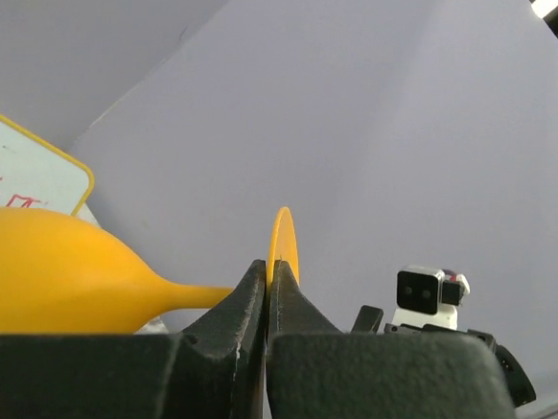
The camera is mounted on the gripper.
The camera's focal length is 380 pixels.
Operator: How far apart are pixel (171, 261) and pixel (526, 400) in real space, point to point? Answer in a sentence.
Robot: They're about 72.1 cm apart.
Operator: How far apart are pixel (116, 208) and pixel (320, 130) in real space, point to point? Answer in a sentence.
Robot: They're about 51.2 cm apart.
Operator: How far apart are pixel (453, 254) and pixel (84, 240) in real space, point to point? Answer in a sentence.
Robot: They're about 69.2 cm apart.
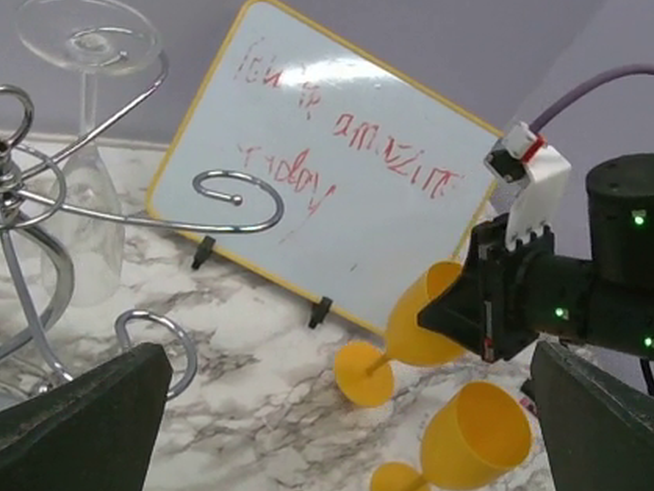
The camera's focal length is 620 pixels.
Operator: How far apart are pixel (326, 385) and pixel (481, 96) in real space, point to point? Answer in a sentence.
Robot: They're about 59.0 cm apart.
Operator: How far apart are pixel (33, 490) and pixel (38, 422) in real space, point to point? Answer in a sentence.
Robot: They're about 1.0 cm apart.
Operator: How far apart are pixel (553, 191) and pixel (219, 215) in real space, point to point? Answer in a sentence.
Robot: They're about 40.7 cm apart.
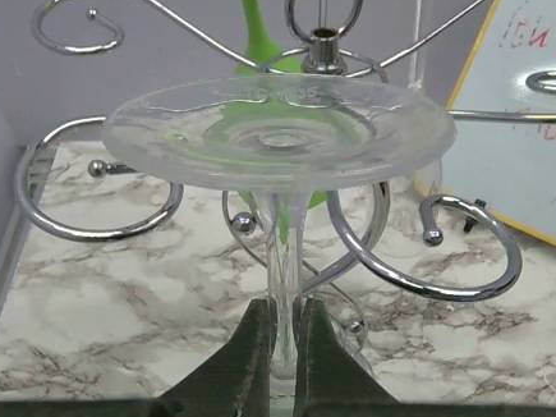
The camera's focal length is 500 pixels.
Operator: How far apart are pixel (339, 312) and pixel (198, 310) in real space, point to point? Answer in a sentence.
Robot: They're about 14.4 cm apart.
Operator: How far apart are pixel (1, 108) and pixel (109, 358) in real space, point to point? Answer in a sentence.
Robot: They're about 39.4 cm apart.
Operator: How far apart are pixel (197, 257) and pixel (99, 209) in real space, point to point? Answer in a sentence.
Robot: They're about 14.6 cm apart.
